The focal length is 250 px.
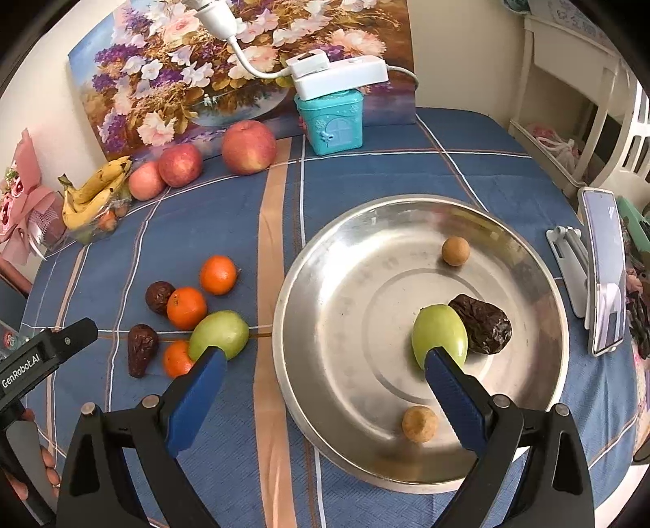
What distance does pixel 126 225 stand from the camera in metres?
0.311

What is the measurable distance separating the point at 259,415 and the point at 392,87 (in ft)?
1.421

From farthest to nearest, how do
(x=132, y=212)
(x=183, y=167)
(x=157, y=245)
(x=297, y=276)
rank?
(x=132, y=212) → (x=183, y=167) → (x=157, y=245) → (x=297, y=276)

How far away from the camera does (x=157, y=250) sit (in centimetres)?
26.2

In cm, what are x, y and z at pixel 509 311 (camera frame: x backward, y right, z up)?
(-16.7, 15.8, -2.7)

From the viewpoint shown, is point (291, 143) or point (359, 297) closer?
point (359, 297)

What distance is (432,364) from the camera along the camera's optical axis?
0.099 m

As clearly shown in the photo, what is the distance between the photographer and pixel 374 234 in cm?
21.1

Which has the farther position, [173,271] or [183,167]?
[183,167]

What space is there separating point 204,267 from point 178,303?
0.040 metres

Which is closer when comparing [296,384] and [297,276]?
[296,384]

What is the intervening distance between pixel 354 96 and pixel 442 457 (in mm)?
359

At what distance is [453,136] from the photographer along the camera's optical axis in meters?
0.303

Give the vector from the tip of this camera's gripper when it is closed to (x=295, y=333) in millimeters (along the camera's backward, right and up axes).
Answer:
(-40, -21, -2)

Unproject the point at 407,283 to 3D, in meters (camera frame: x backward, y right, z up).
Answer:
(-0.198, 0.069, -0.004)

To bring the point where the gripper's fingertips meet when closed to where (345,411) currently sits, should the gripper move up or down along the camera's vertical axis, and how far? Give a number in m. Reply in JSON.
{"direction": "down", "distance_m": 0.055}

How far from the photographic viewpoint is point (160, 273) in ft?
0.794

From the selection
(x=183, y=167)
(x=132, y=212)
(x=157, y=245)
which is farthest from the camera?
(x=132, y=212)

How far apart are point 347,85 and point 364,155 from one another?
0.095 meters

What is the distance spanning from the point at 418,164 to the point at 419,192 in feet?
0.189

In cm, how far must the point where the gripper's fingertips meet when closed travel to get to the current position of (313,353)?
4.9

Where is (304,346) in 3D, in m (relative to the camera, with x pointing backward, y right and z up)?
(-0.171, -0.014, -0.048)

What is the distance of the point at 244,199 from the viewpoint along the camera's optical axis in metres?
0.273

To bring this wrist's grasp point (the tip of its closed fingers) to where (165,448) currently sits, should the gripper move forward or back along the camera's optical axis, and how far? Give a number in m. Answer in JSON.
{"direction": "back", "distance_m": 0.084}

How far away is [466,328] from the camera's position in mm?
153

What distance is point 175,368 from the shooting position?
0.162 m

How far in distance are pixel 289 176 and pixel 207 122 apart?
0.194m
